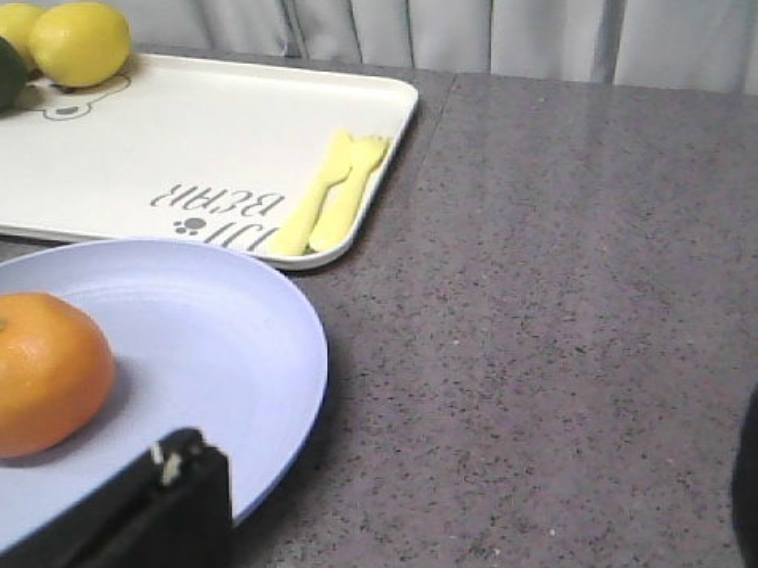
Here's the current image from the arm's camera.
Given the gripper's current pointing direction, how far ahead of the fingertips is the plate at [216, 338]? Measure in m. Answer: approximately 0.278 meters
Which direction and how far sideways to align the fingertips with the plate at [216, 338]? Measure in m. Answer: left by 0.135 meters
What distance is the orange at [37, 368] from the robot's fingertips? Measure in m. Answer: approximately 0.283 meters
